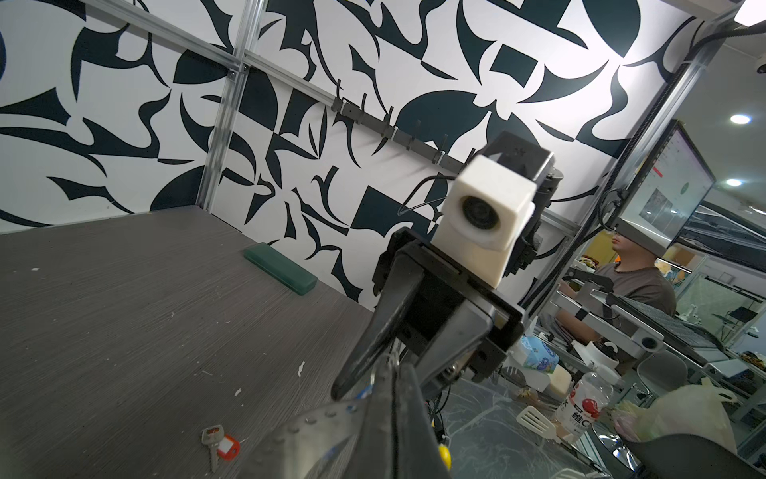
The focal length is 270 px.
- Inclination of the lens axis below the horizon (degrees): 19°
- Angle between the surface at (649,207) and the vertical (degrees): 2°
